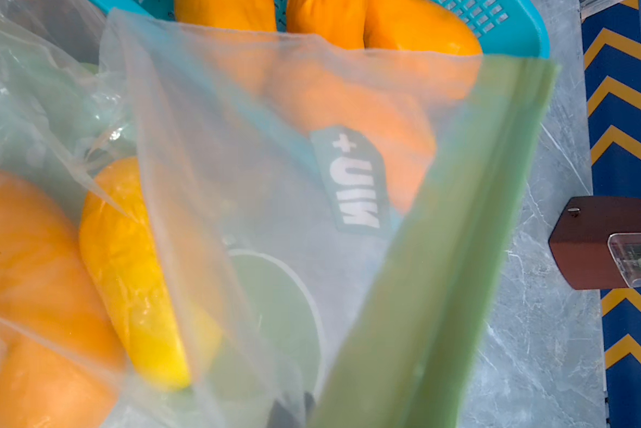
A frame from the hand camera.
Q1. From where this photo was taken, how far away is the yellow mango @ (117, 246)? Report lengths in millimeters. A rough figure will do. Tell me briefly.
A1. From the lens, the yellow mango @ (117, 246) is about 177 mm away.

